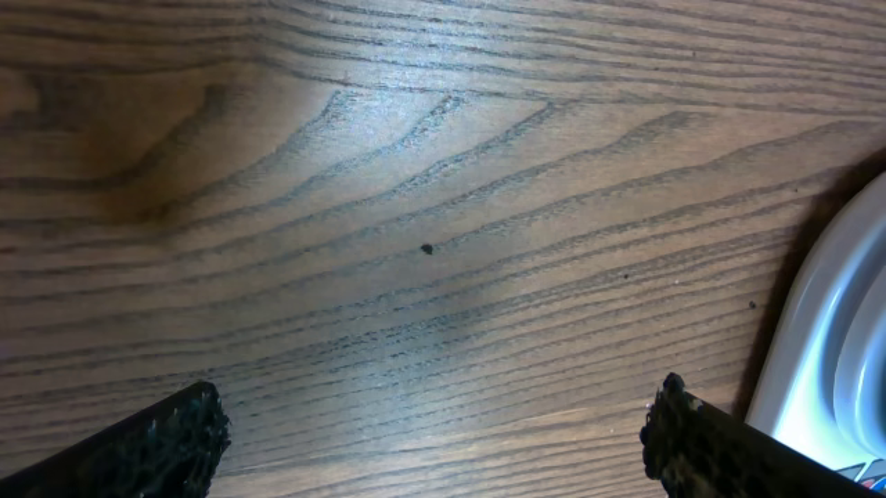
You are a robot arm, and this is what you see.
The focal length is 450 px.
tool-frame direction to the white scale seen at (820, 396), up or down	down
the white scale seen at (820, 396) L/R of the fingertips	right
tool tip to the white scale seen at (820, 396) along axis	8.0 centimeters
